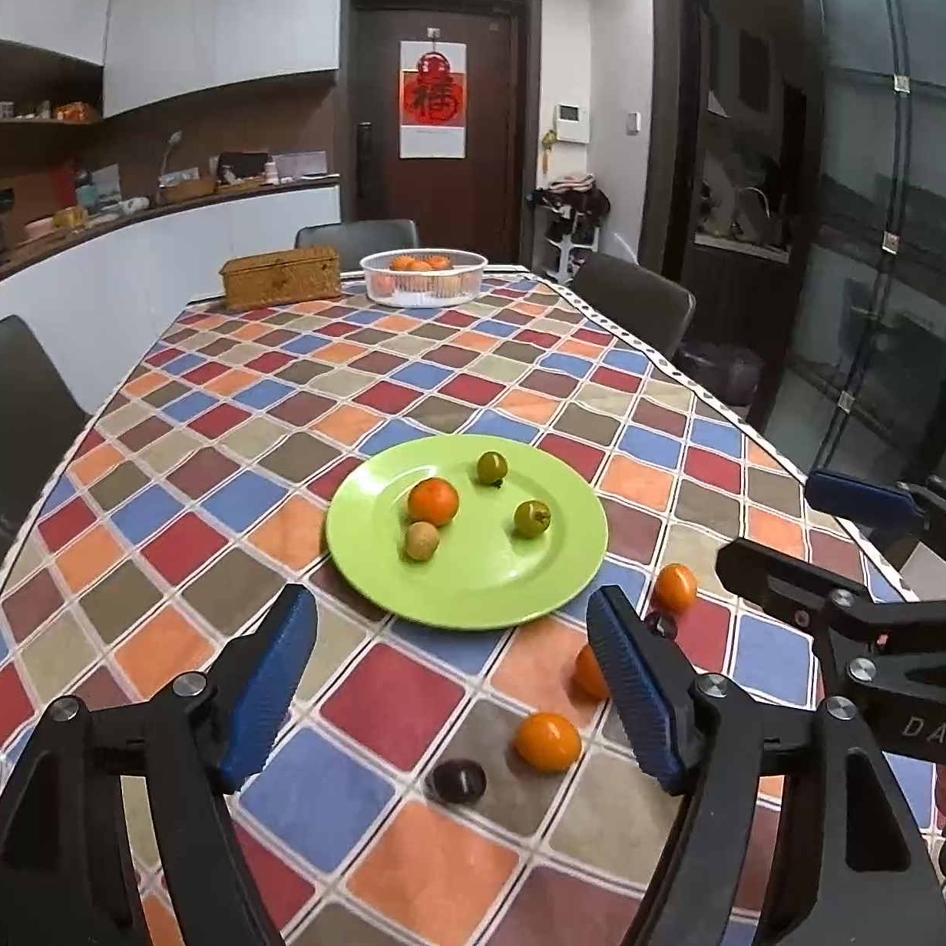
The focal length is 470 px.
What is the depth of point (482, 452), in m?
0.450
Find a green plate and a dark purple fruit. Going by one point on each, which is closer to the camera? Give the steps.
Green plate: at (488, 577), depth: about 34.1 cm
Dark purple fruit: at (458, 781), depth: about 20.4 cm
Compare the depths: 20.4 < 34.1
Closer: dark purple fruit
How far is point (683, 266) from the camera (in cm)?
178.5
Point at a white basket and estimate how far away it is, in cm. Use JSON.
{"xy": [403, 289], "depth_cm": 85.4}
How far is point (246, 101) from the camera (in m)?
1.502
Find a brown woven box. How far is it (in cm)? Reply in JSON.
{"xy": [292, 275], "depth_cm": 89.6}
